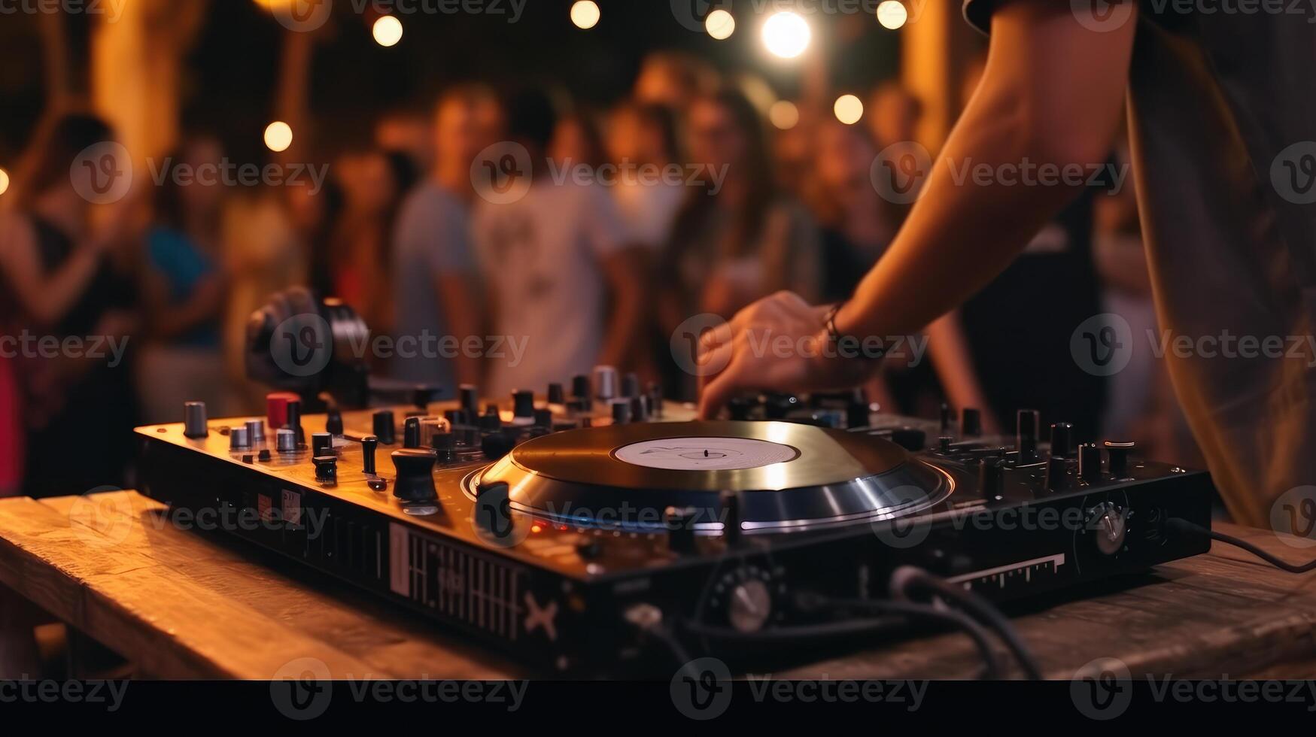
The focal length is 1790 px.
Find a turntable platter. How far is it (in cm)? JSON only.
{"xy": [711, 468], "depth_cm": 118.0}
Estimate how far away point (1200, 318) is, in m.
1.354
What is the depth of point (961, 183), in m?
1.259
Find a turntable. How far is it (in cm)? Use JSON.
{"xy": [666, 512], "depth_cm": 112.4}
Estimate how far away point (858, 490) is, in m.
1.158
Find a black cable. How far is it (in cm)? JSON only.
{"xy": [861, 626], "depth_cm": 111.2}
